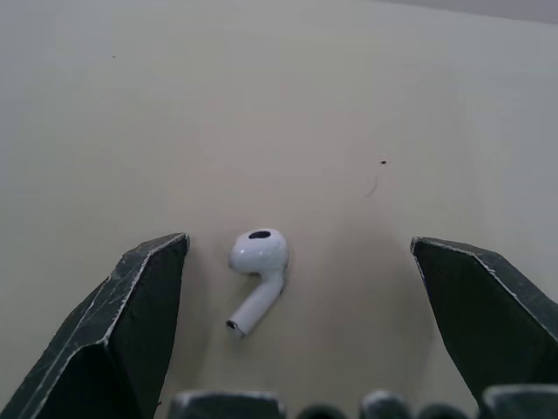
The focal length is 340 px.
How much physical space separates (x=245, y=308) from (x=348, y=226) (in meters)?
0.042

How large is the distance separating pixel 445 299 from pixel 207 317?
0.208 ft

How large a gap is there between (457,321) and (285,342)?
44 millimetres

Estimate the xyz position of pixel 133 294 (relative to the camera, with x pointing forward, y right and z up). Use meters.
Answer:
(0.065, -0.028, -0.016)

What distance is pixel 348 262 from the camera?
106 millimetres

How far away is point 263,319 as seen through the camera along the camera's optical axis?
9.7 cm

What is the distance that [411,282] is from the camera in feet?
0.340

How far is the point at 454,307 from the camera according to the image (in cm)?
8.1

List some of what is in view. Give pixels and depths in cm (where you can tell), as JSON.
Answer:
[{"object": "loose earbud", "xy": [256, 261], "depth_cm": 9.5}, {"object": "desk", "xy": [288, 78]}]

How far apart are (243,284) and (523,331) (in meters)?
0.068

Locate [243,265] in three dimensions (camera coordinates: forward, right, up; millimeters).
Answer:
(95, -10, -15)

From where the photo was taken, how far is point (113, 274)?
0.069 m

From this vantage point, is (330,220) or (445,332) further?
(330,220)

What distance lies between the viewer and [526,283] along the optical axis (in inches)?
2.62

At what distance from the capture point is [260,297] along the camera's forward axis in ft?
0.314

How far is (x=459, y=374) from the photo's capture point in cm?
9.0

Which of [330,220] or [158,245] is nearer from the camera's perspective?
[158,245]
